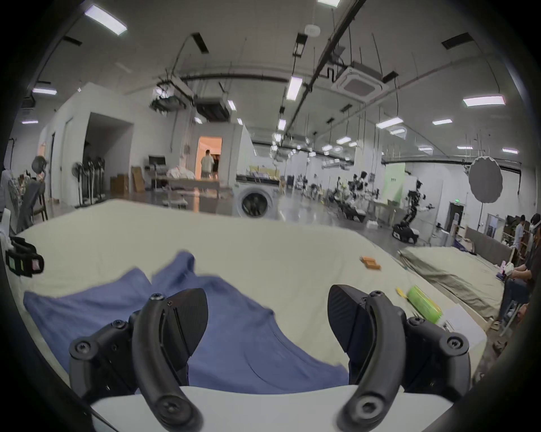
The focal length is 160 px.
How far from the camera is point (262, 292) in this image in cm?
38.5

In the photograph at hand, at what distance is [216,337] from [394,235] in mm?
4407

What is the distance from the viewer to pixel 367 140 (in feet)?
19.052

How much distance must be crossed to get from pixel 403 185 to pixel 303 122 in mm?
6418

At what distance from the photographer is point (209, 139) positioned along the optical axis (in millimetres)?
6523

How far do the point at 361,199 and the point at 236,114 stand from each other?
800.1 centimetres

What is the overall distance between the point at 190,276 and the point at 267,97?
904.1 centimetres

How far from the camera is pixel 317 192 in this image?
25.115ft

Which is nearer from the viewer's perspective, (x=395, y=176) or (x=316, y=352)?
(x=316, y=352)

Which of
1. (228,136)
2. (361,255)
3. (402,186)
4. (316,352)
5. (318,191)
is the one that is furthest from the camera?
(318,191)

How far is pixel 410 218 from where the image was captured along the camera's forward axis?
2978 mm

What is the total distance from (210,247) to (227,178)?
666.3cm

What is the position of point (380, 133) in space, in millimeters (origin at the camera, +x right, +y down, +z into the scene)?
(5100, -3852, 5652)

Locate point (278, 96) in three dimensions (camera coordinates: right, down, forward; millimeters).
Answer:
(394, -6095, 6656)

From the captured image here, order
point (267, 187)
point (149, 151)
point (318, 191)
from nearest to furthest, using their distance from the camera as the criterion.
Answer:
point (267, 187)
point (149, 151)
point (318, 191)

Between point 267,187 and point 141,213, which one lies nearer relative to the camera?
point 141,213

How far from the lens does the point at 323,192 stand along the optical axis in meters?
7.637

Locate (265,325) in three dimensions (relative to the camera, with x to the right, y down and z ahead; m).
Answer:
(-0.010, 0.223, 0.279)

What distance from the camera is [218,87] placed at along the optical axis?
599.2 centimetres

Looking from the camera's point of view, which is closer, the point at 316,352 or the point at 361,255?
the point at 316,352

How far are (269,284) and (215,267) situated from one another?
17.5cm

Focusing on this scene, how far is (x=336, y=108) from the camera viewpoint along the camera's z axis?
681.0cm

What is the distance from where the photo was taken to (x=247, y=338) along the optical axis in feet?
0.798
